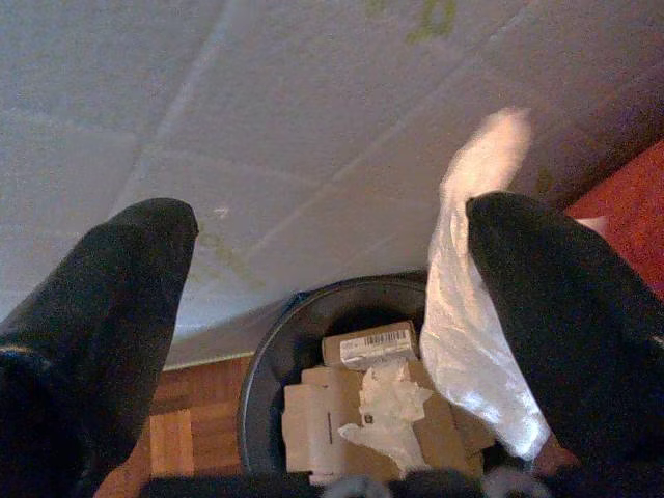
Question: Say the depth of the white crumpled scrap @ [472, 312]. Give it in cm. Roughly is fine. Say it as you would aloud.
Answer: Eleven centimetres

Question: Say the depth of the black round trash bin @ [260, 387]. Give it in cm. Roughly is fine. Say it as you would aloud.
Answer: Forty-eight centimetres

Question: Say the depth of the spot at [99, 20]. Give it in cm. Roughly is fine. Say it as you would aloud.
Answer: Twelve centimetres

Question: Say the depth of the spot at [385, 442]. Give it in cm. Roughly is fine. Say it as you would aloud.
Answer: Fifty-one centimetres

Question: Say the depth of the spot at [425, 350]. Give it in cm. Roughly is fine. Say it as you would aloud.
Answer: Thirteen centimetres

Question: Say the depth of the spot at [335, 372]. Give it in cm. Roughly is fine. Say it as you would aloud.
Answer: Fifty-four centimetres

